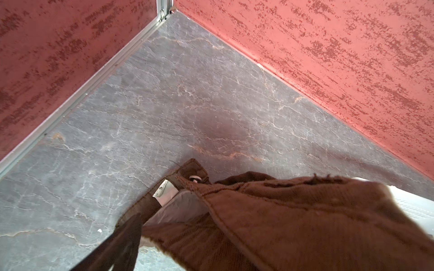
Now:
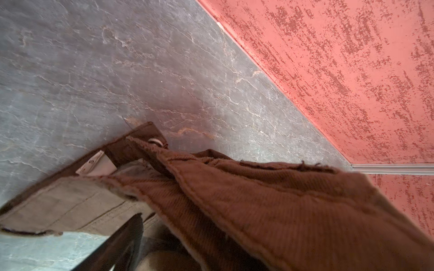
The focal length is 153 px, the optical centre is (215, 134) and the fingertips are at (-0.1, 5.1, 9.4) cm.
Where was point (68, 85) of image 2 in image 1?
[158, 126]
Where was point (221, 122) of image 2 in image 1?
[267, 146]
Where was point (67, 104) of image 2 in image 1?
[158, 138]
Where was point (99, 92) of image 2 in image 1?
[175, 128]
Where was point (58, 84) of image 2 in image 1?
[154, 126]
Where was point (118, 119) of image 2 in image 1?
[187, 147]
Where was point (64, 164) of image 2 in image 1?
[155, 179]
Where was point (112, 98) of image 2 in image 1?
[183, 132]
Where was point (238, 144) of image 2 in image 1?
[285, 167]
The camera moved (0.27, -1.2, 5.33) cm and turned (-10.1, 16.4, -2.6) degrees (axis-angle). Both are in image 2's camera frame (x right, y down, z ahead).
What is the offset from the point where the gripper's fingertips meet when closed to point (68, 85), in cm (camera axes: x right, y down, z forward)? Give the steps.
Match in image 1: (158, 126)
Lens distortion: small
Corrected for the turn = (158, 126) rotated by (10.1, -16.4, 2.6) degrees = (99, 90)
Shift in x = 99 - 68 = 31 px
Pixels from centre = 99 - 215 = -116 px
Depth = (focal length · move right - pixels from centre · move ahead) / shift = (153 · 0.27 - (-116) · 5.33) / 31 = (41.31 - (-618.28)) / 31 = 659.59 / 31 = 21.3 cm
Right of the camera ≈ -20.6 cm
Down from the camera ≈ -6.3 cm
Offset = (right, down, depth) - fingertips = (-20.6, -6.3, 21.3) - (-0.1, 5.1, 9.4) = (-20.5, -11.4, 11.9) cm
Between the fingers? no
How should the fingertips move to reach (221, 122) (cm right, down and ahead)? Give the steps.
Match in image 1: (267, 146)
Lens distortion: small
Corrected for the turn = (267, 146) rotated by (10.1, -16.4, 2.6) degrees = (221, 120)
Shift in y = 120 - 122 = -2 px, too small to triangulate
Depth by eye ≈ 34.0 cm
Right of the camera = (x - centre x) · depth / focal length = (221 - 215) · 34.0 / 153 = 1.3 cm
Down from the camera = (y - centre y) · depth / focal length = (122 - 134) · 34.0 / 153 = -2.7 cm
Offset = (right, down, depth) - fingertips = (1.3, -2.7, 34.0) - (-0.1, 5.1, 9.4) = (1.4, -7.8, 24.6) cm
Between the fingers? no
